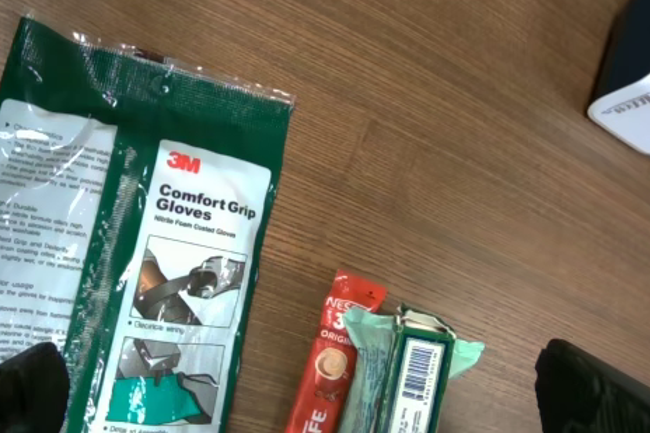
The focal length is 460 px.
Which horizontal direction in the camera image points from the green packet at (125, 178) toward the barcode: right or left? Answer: right
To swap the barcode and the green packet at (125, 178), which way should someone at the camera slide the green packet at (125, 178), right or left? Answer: right
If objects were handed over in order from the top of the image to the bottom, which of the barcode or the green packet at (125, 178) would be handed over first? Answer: the green packet
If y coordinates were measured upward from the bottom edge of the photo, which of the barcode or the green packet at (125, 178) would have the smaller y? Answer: the barcode
